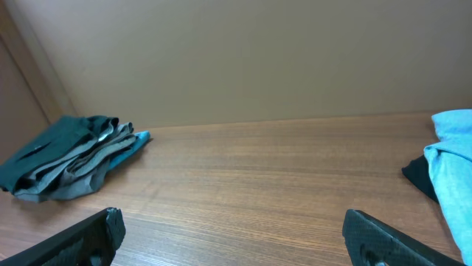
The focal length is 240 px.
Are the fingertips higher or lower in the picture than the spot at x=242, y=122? In the picture, the fingertips appear lower than the spot at x=242, y=122.
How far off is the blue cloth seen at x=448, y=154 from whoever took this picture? From the viewpoint of this photo, the blue cloth seen at x=448, y=154 is 0.330 metres away.
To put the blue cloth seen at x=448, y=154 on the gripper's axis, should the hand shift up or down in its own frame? To aim directly at the blue cloth seen at x=448, y=154, the end effector must shift, in its own frame, down.
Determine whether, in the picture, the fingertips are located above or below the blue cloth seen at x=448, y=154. The fingertips appear below the blue cloth seen at x=448, y=154 in the picture.
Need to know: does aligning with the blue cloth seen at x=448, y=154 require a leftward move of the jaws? No.
